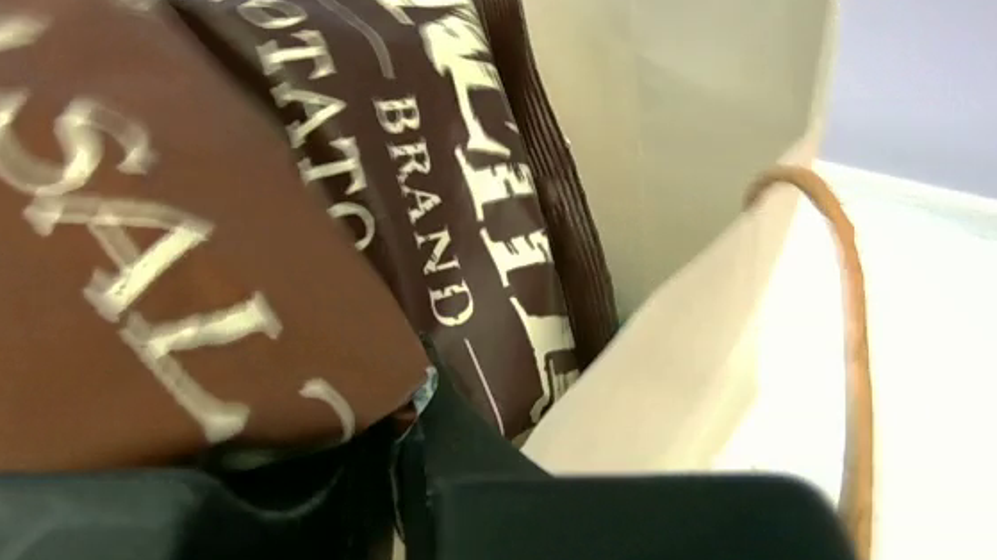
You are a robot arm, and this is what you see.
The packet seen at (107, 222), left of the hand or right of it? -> left
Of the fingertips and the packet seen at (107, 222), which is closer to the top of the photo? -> the packet seen at (107, 222)
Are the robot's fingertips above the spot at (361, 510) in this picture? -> yes
